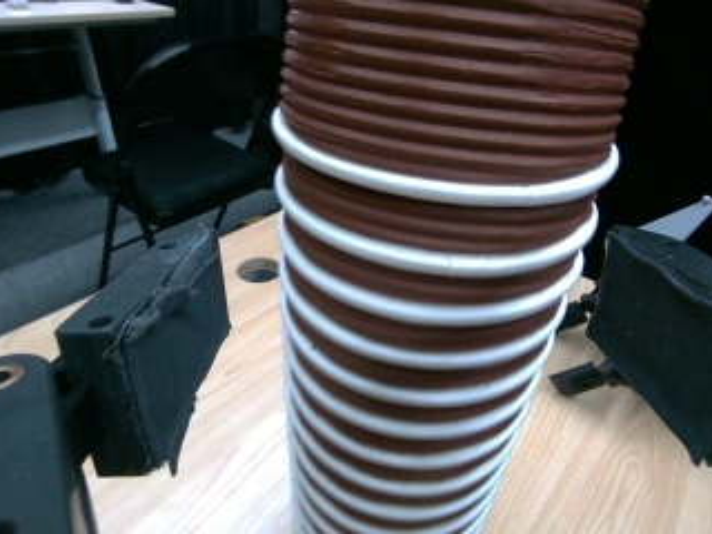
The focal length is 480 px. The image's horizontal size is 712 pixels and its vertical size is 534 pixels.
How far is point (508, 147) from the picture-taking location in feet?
0.31

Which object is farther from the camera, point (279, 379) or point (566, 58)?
point (279, 379)

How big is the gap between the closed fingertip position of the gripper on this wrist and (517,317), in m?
0.03

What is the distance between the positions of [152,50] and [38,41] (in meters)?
0.42

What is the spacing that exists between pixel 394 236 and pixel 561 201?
0.04 m

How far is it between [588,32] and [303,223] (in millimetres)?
70

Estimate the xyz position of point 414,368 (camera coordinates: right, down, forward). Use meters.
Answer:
(0.015, 0.025, 0.121)

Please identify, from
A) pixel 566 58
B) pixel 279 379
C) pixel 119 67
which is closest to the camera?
pixel 566 58

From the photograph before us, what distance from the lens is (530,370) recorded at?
0.14 meters

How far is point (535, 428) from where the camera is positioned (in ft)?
1.26

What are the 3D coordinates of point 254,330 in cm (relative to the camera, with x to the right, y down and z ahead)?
(-9.5, 6.0, 46.3)

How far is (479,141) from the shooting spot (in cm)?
9.2

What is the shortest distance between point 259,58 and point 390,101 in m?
1.22

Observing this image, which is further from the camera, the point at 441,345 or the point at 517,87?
the point at 441,345

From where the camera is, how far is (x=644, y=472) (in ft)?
1.15

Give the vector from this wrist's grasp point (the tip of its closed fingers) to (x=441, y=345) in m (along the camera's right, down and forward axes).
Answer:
(0.006, 0.012, 0.004)

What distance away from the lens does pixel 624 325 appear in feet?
0.30

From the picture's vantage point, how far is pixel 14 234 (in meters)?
1.72

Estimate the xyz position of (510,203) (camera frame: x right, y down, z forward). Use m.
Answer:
(0.032, -0.013, 0.097)

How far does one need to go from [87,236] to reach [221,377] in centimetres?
157.6

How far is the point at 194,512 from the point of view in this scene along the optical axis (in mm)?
317

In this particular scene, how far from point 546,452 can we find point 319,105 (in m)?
0.36

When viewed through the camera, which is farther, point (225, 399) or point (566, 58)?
point (225, 399)

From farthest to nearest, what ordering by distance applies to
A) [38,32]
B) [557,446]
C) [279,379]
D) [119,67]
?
[119,67]
[38,32]
[279,379]
[557,446]

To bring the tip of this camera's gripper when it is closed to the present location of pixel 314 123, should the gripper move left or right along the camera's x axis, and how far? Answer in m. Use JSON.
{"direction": "left", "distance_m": 0.023}

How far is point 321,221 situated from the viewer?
0.11 metres

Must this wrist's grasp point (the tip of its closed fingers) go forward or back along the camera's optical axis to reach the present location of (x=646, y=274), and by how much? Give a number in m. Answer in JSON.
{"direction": "back", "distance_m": 0.028}
